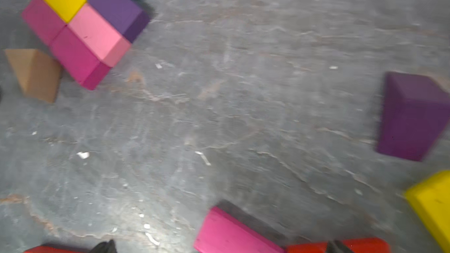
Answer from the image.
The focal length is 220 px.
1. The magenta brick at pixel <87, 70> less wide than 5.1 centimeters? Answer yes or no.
Yes.
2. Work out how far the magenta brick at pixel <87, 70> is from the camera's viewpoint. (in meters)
0.21
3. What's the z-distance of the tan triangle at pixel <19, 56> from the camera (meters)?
0.21
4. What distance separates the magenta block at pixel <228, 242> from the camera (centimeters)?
15
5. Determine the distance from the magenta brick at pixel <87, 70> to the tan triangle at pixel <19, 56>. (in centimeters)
7
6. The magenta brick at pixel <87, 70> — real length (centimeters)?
6
